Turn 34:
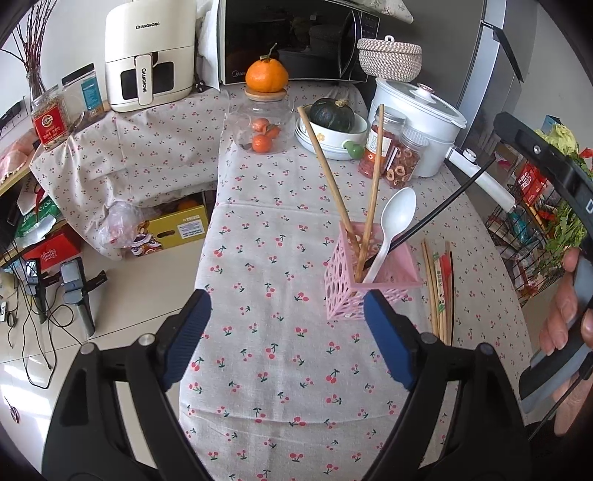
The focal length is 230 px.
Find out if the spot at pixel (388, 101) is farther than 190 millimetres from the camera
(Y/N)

Y

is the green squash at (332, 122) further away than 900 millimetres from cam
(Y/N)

N

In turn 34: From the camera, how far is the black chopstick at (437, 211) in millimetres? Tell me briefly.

I'd say 187 millimetres.

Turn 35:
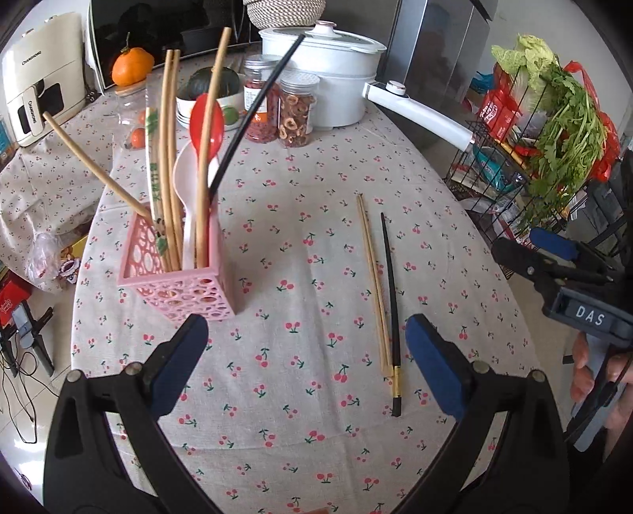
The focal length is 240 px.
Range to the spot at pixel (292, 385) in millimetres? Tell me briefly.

Roughly 193 millimetres.

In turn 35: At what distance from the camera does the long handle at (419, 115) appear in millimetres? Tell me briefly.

329 millimetres, roughly.

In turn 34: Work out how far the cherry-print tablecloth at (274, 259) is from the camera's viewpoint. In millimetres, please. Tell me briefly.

That's 305 millimetres.

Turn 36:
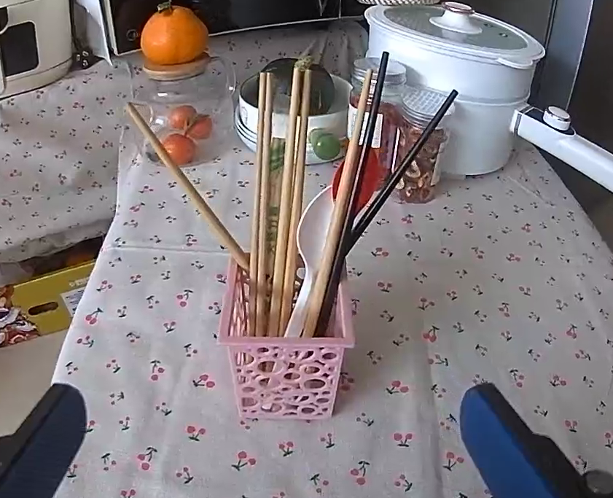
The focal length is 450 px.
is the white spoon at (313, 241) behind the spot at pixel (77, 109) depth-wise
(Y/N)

N

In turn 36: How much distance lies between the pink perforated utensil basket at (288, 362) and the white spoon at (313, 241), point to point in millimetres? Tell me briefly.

77 millimetres

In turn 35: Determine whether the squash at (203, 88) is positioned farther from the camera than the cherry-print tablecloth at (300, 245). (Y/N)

Y

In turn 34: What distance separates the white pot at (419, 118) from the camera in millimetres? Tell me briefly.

347 millimetres, roughly.

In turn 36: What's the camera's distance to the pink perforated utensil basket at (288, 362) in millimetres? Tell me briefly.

Maybe 264 millimetres.

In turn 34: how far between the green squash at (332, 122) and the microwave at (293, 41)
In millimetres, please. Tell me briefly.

That's roughly 247 millimetres.

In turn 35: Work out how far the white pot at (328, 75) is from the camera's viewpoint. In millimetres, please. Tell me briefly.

It's about 310 millimetres away.

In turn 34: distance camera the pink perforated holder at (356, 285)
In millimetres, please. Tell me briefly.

It's 179 millimetres away.

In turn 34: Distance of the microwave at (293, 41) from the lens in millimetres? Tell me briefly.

Close to 400 millimetres.

